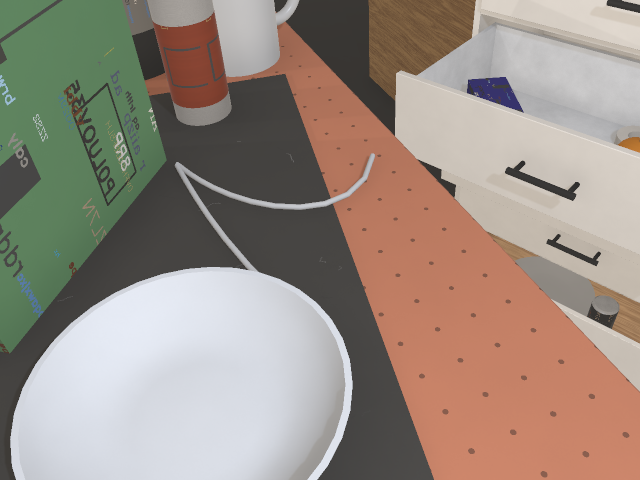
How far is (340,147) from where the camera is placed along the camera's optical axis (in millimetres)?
437

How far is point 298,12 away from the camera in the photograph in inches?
110.75

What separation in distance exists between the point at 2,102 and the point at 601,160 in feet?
2.524

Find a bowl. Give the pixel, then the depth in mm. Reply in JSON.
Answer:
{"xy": [188, 385], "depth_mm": 292}

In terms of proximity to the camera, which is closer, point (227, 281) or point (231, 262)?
point (227, 281)

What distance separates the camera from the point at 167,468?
0.861ft

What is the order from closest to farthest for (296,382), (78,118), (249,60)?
(296,382), (78,118), (249,60)

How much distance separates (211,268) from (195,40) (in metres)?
0.187

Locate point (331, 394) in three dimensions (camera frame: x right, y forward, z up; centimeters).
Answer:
(0.5, 26.6, -6.6)

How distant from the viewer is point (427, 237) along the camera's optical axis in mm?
365

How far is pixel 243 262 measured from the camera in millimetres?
352

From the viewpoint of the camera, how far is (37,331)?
1.076 ft

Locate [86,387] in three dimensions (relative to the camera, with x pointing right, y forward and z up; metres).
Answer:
(-0.107, 0.286, -0.068)

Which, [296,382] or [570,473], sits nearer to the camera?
[570,473]

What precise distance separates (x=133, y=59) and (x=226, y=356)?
0.636 ft

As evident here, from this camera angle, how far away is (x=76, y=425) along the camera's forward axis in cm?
27.3

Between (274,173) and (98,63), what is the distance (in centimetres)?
12.8

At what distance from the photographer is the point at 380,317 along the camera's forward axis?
32.3cm
